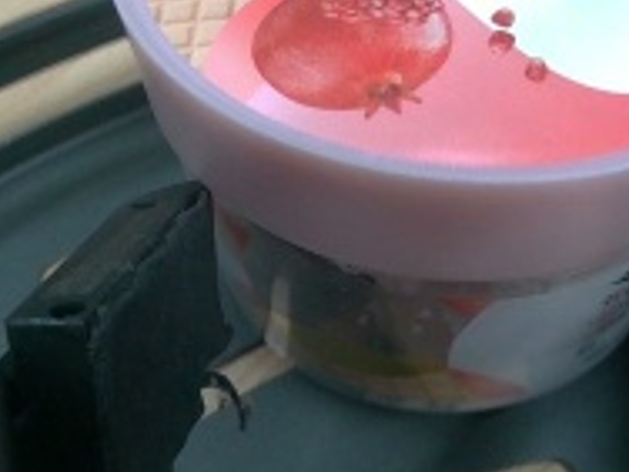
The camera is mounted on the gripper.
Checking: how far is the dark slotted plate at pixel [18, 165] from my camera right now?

17.1 centimetres

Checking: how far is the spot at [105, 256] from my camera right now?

8.0 centimetres

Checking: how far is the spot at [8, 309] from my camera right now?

15.9 centimetres

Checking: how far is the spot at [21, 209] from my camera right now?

16.9 centimetres

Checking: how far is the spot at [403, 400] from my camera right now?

13.3 centimetres

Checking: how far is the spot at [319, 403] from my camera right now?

14.5 centimetres

